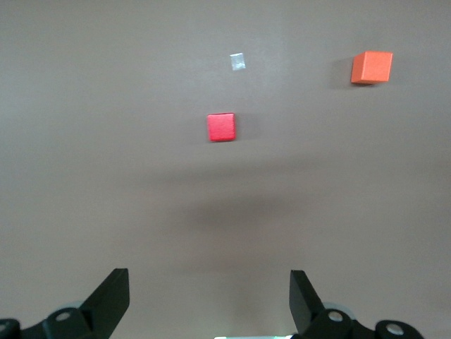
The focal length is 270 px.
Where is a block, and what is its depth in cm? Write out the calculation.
Location: (371, 66)
Edges: (370, 83), (372, 51)
Apparent span = √((372 - 370)² + (83 - 51)²) = 32 px
Real span ≈ 5.4 cm
Depth = focal length · real span / apparent span = 270 · 5.4 / 32 = 45.6 cm
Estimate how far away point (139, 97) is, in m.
0.543
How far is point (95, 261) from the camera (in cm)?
63.1
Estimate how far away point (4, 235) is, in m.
0.620
